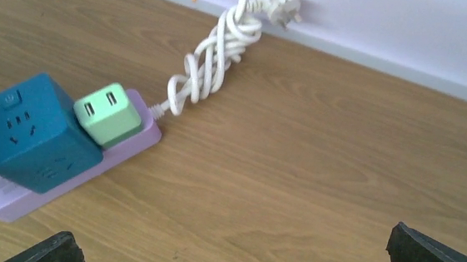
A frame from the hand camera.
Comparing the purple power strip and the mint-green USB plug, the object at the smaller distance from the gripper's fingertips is the mint-green USB plug.
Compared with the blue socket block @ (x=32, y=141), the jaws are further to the right in the image.
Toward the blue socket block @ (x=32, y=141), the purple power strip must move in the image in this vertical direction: up.
